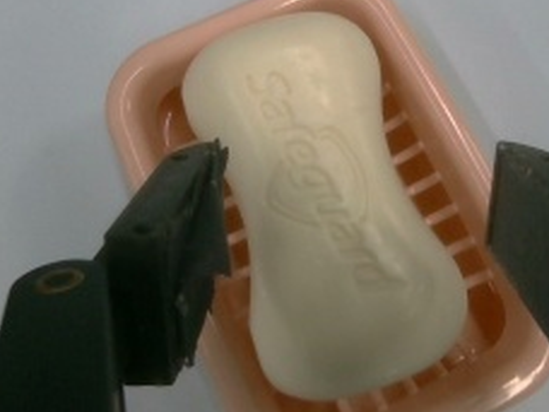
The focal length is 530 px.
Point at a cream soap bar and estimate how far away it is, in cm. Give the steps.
Position in the image: (357, 292)
Endpoints: (261, 21), (382, 385)
Apparent size = √((382 − 261)² + (385 − 21)²) = 384 px
Real size ≈ 8.9 cm
Distance from the camera = focal length × real size / apparent size = 530 × 8.9 / 384 = 12.3 cm
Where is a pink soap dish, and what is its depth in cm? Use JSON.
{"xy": [497, 365], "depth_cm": 12.7}
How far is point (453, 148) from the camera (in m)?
0.14
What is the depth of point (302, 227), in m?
0.12
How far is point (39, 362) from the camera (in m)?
0.05
